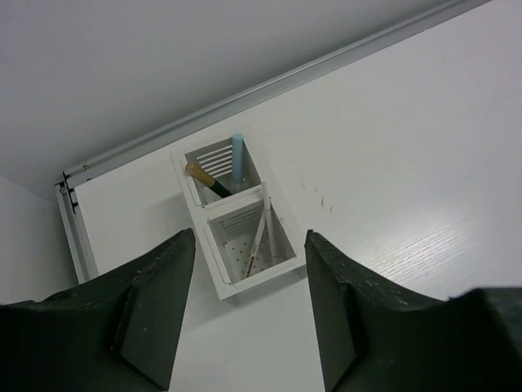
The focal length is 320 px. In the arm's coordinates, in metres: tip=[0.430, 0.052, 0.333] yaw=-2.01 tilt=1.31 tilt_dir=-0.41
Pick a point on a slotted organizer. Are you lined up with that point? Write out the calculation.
Slotted organizer: pixel (225, 222)
Spot straight below the gripper: (285, 307)
Error right in the image ≈ -0.062 m
Error up in the image ≈ 0.086 m
Image right, in the arm's axes = (cos(yaw), sin(yaw)) = (cos(-2.01), sin(-2.01)) = (-0.425, -0.905)
Image up, in the arm's axes = (-sin(yaw), cos(yaw)) = (0.905, -0.425)
Move = error right × image right + error up × image up = -0.062 × (-0.425, -0.905) + 0.086 × (0.905, -0.425) = (0.104, 0.020) m
Target = tip + move = (0.430, 0.052) + (0.104, 0.020) = (0.534, 0.072) m
Distance to move = √(0.104² + 0.020²) = 0.106 m
Lined up (within 0.02 m)? 0.106 ≥ 0.02, so no
